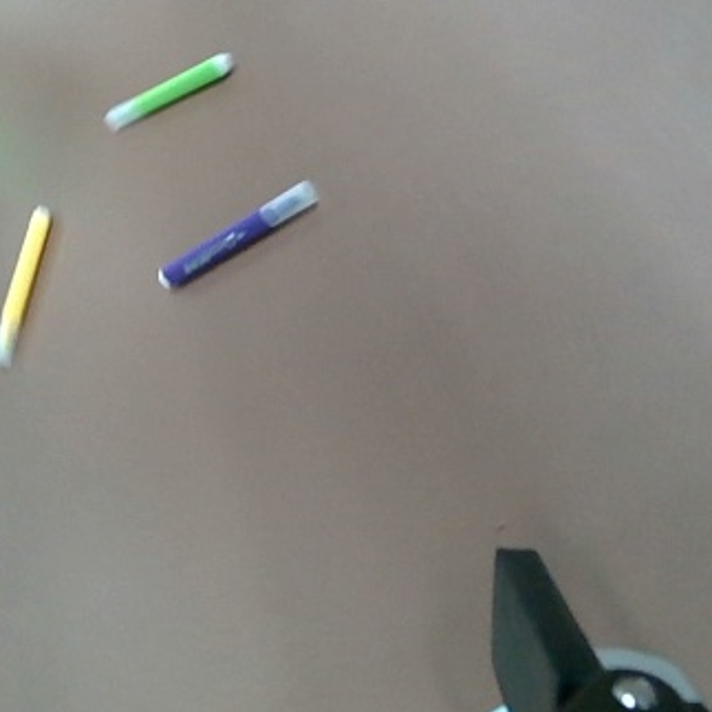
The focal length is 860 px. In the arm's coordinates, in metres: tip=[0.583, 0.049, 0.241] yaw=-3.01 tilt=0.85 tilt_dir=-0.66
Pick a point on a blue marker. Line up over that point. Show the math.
Blue marker: pixel (294, 199)
Where the gripper would land: (660, 610)
Offset right in the picture: about -0.181 m
Offset up in the picture: about 0.249 m
Picture right, in the arm's axes = (cos(yaw), sin(yaw)) = (cos(-3.01), sin(-3.01)) = (-0.991, -0.131)
Picture up, in the arm's axes = (-sin(yaw), cos(yaw)) = (0.131, -0.991)
Move = offset right * picture right + offset up * picture up = -0.181 * (-0.991, -0.131) + 0.249 * (0.131, -0.991) = (0.212, -0.223) m
Target = tip + move = (0.583, 0.049) + (0.212, -0.223) = (0.795, -0.174) m
Length of the move = sqrt(0.212^2 + (-0.223)^2) = 0.308 m
Lined up before the move (within 0.02 m)? 0.308 >= 0.02, so no
